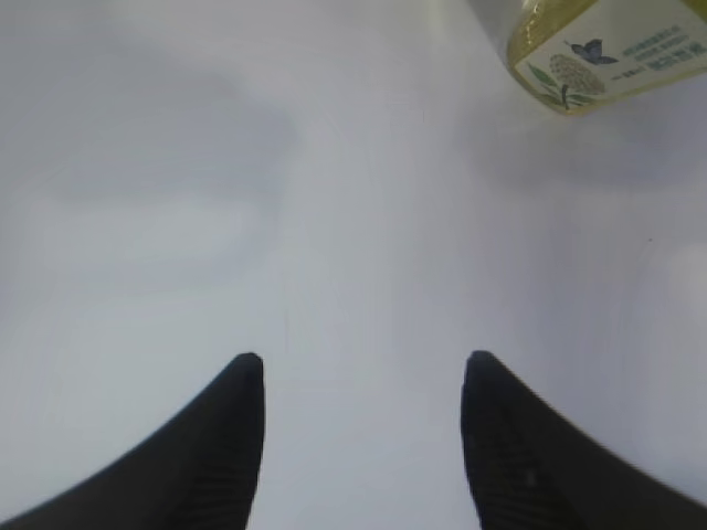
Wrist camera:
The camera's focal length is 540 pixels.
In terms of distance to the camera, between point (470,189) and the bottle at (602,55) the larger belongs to point (470,189).
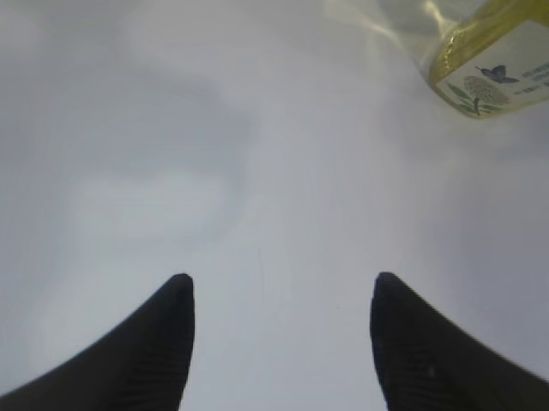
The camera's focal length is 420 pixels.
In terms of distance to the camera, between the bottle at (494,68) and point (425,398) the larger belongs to the bottle at (494,68).
